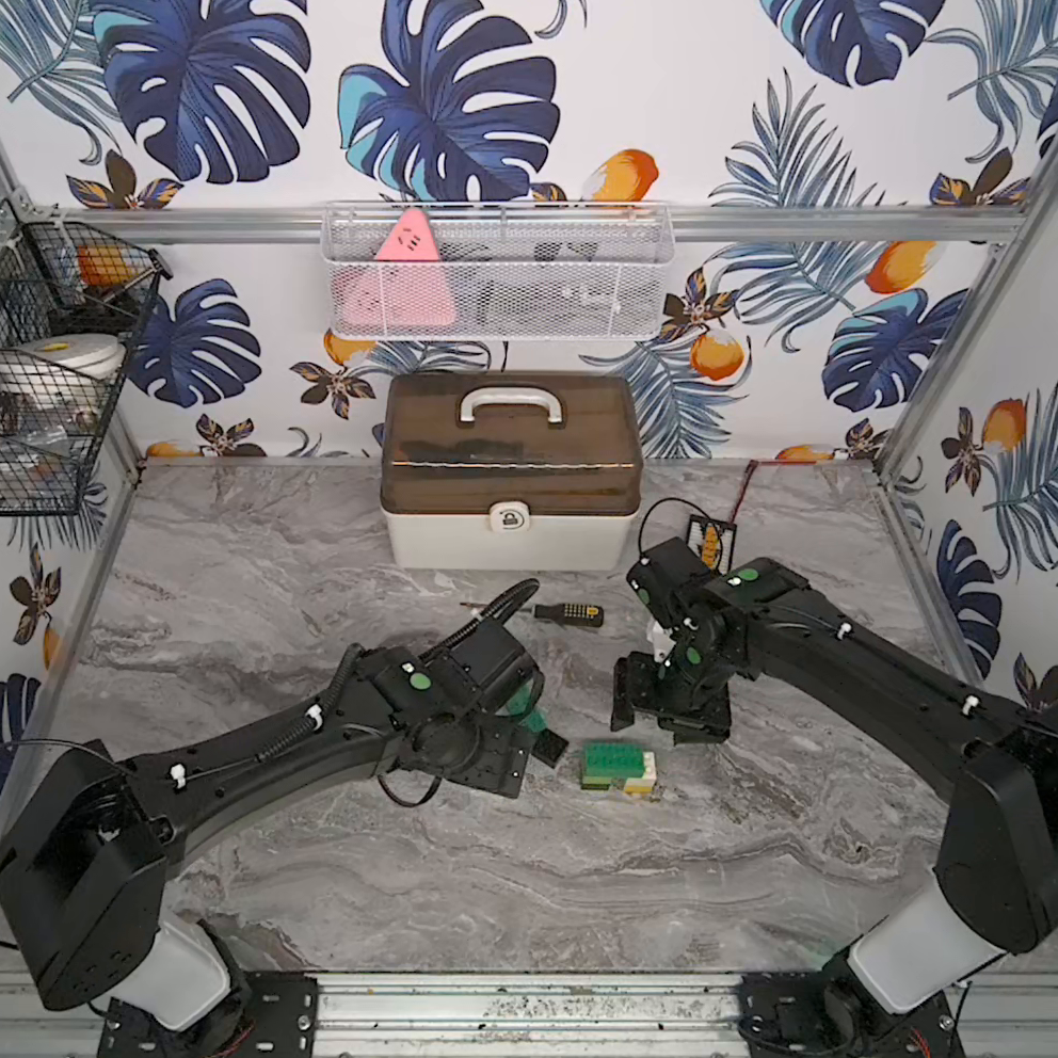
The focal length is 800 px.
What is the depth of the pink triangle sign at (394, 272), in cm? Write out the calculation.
True size: about 12.2 cm
Opposite edges: (394, 217), (394, 327)
Apparent size = 327 - 217 = 110 px
Distance from the camera = focal length * true size / apparent size = 800 * 12.2 / 110 = 88.7 cm
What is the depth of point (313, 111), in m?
0.869
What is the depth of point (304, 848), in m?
0.872
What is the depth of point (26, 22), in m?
0.796
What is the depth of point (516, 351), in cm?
111.8
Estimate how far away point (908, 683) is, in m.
0.520
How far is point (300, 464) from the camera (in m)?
1.239
